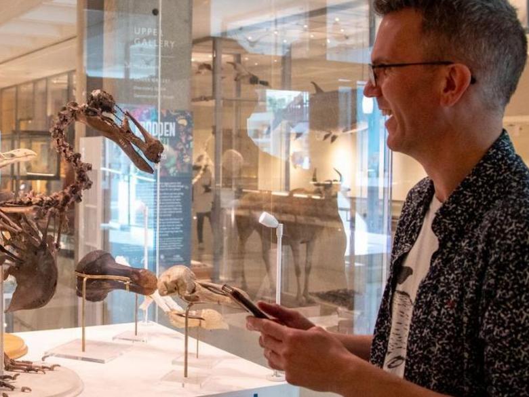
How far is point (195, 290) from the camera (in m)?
2.898
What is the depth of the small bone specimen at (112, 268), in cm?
319.1
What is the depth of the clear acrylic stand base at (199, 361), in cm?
316.0
